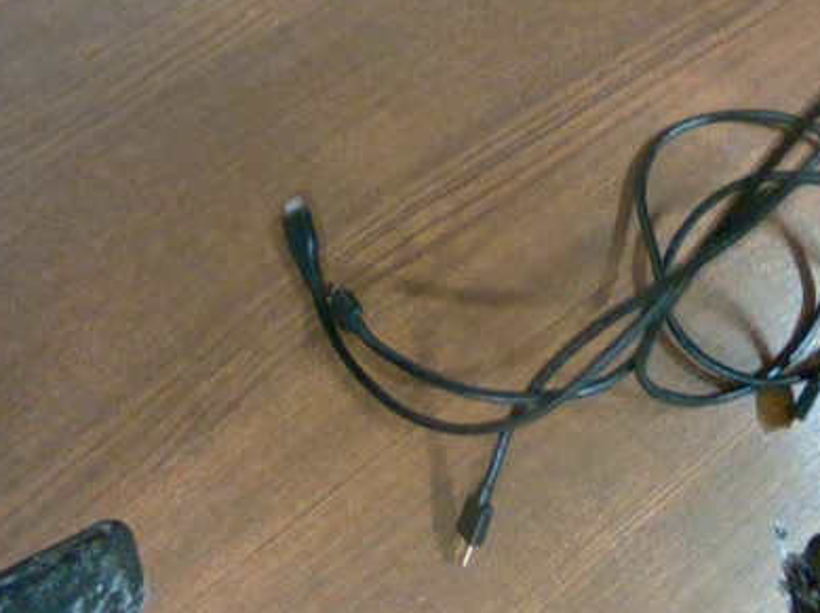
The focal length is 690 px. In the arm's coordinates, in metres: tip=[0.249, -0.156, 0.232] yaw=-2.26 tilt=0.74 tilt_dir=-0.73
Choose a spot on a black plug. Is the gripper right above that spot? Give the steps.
Black plug: pixel (473, 521)
Going straight down, the gripper lands at: (460, 533)
Error right in the image ≈ 0.006 m
Error up in the image ≈ 0.006 m
Image right, in the arm's axes = (cos(yaw), sin(yaw)) = (cos(-2.26), sin(-2.26)) = (-0.636, -0.772)
Image up, in the arm's axes = (-sin(yaw), cos(yaw)) = (0.772, -0.636)
Move = error right × image right + error up × image up = 0.006 × (-0.636, -0.772) + 0.006 × (0.772, -0.636) = (0.001, -0.008) m
Target = tip + move = (0.249, -0.156) + (0.001, -0.008) = (0.250, -0.164) m
Distance to move = √(0.001² + (-0.008)²) = 0.008 m
Lined up (within 0.02 m)? 0.008 < 0.02, so yes
